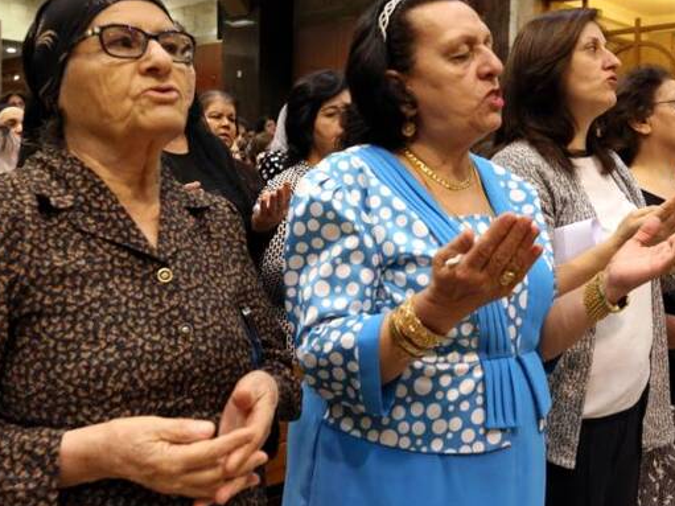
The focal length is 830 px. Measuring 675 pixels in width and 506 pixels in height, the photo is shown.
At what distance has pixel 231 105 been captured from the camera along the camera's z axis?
4381 millimetres

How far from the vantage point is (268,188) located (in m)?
2.87

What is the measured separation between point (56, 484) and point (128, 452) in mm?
97

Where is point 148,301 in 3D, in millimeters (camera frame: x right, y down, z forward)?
(-260, 67, 1151)

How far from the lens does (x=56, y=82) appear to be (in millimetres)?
1252

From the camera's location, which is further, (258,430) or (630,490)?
(630,490)

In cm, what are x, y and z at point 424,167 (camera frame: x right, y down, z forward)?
(17, -17, 160)

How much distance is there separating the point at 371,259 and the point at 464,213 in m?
0.27

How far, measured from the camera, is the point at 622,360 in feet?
6.59

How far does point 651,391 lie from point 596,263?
0.55m

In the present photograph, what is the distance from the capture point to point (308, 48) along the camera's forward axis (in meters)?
10.5

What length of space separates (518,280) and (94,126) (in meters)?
0.66

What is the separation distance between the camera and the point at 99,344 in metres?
1.10

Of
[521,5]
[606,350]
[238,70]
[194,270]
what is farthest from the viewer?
[238,70]

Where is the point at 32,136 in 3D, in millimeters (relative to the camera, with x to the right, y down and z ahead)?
(-492, -187, 1341)

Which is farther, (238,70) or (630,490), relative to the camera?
(238,70)

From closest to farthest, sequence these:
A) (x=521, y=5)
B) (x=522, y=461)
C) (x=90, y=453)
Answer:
1. (x=90, y=453)
2. (x=522, y=461)
3. (x=521, y=5)

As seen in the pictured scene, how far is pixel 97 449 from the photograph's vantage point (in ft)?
3.41

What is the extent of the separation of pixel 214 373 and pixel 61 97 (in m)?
0.48

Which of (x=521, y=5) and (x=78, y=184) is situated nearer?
(x=78, y=184)

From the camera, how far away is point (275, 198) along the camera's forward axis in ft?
7.66

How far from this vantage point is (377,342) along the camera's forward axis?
130 cm

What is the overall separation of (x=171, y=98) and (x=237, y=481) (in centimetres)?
56
